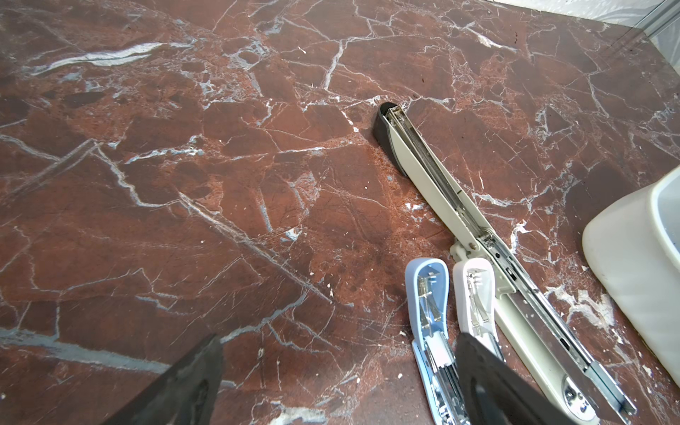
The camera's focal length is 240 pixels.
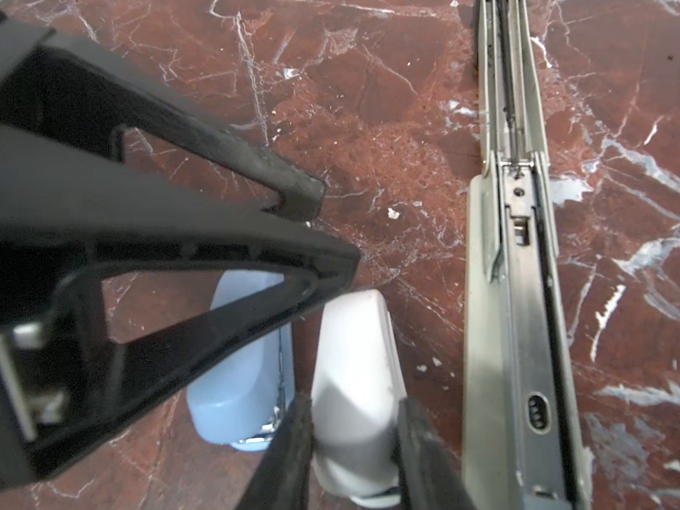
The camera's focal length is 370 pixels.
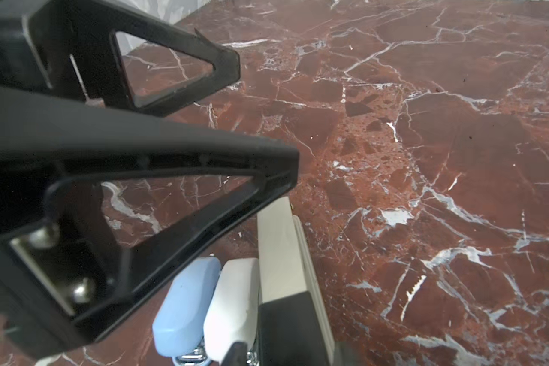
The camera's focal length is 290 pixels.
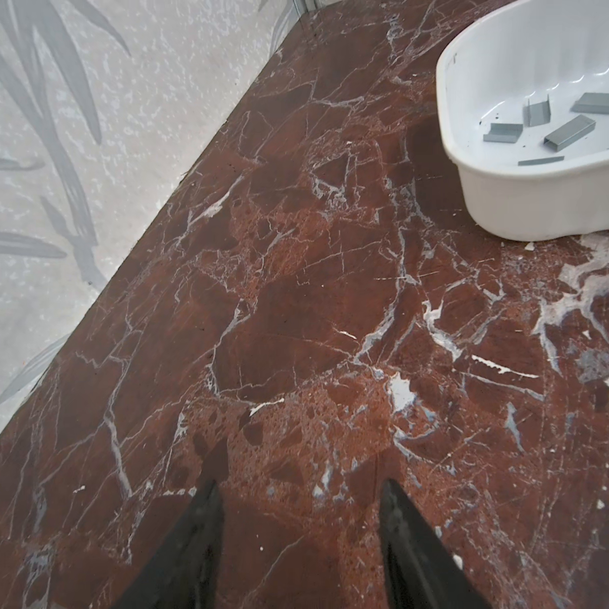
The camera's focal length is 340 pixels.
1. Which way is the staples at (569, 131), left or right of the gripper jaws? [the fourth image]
Right
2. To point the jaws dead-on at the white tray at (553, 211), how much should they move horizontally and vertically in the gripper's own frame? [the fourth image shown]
5.4 inches to the right and 1.9 inches up
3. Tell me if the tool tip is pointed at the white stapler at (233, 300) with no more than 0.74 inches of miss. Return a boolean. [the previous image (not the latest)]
False
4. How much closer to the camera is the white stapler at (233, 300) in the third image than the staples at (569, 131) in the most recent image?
2.9 inches
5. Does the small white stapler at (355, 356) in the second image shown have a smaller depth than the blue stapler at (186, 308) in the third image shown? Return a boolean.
True
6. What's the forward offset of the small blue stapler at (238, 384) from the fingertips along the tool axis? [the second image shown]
0.6 inches
